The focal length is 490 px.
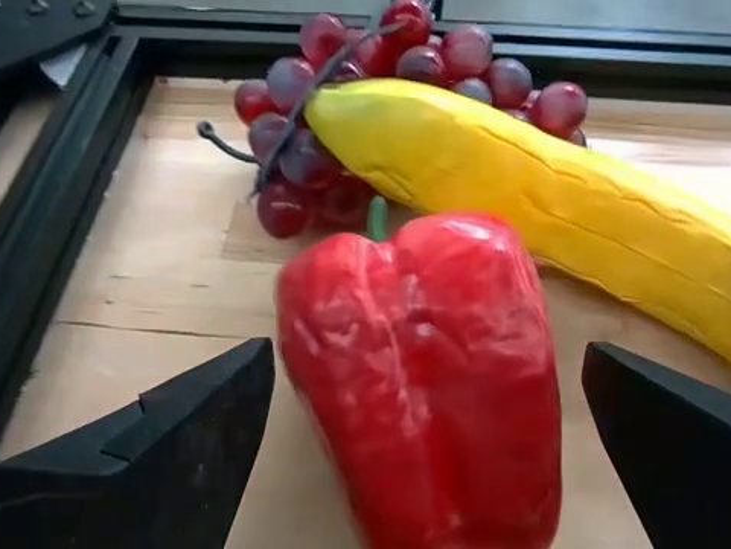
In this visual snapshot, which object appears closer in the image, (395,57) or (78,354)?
(78,354)

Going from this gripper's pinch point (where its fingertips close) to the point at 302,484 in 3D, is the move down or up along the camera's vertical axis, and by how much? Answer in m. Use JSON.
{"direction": "down", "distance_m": 0.040}

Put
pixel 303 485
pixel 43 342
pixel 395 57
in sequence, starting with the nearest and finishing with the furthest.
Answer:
pixel 303 485, pixel 43 342, pixel 395 57

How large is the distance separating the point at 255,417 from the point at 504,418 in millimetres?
48

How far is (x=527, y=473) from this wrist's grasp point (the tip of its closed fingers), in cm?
2.8

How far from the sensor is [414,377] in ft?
0.327

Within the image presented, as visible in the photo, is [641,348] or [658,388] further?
[641,348]

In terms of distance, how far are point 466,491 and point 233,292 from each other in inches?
4.20

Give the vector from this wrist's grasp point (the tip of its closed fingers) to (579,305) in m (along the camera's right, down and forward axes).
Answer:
(0.058, -0.009, 0.060)

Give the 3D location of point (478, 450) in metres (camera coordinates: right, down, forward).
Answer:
(0.022, 0.034, 0.095)

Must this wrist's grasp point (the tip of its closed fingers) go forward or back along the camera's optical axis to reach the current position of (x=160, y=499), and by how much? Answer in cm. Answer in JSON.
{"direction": "back", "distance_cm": 4.4}

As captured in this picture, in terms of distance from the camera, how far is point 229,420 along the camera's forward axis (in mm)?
84

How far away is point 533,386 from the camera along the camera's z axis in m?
0.093

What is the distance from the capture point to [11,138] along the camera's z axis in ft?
0.690

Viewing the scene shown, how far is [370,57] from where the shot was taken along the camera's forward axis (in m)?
0.187

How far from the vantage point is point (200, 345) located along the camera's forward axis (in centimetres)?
16.3

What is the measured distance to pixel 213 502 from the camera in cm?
8.0

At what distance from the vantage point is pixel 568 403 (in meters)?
0.150

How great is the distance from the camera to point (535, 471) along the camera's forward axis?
9.3 centimetres

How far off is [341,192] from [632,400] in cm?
12.0

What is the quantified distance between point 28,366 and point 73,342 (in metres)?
0.014

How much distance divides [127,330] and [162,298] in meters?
0.015

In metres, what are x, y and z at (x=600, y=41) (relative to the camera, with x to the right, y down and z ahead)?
(0.109, -0.108, 0.222)

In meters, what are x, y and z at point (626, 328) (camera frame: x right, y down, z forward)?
(0.090, 0.019, 0.164)

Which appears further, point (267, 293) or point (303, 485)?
point (267, 293)

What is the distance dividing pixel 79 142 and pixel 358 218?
0.357 ft

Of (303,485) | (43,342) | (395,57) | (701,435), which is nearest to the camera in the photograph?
(701,435)
